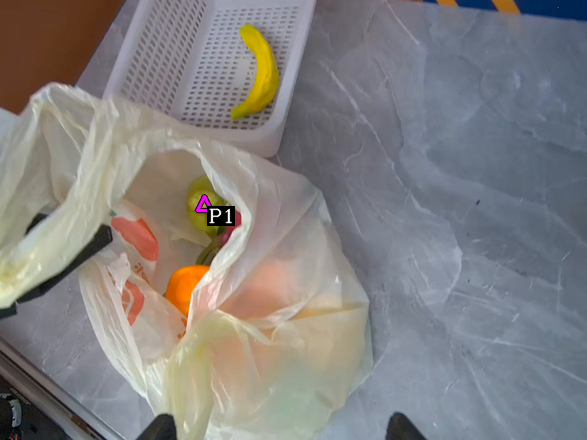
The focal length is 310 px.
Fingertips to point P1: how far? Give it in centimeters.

approximately 32.0 centimetres

